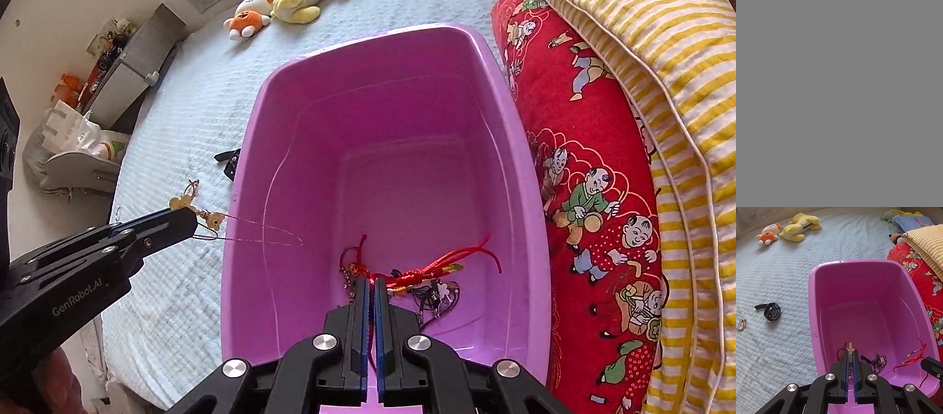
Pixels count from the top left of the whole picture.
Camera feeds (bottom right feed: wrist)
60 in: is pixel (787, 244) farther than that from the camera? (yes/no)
no
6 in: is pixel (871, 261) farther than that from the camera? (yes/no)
yes
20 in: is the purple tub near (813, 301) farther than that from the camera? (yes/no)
no
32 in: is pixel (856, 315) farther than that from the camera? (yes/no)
no
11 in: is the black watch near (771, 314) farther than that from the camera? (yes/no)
yes
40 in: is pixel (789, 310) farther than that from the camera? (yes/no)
no
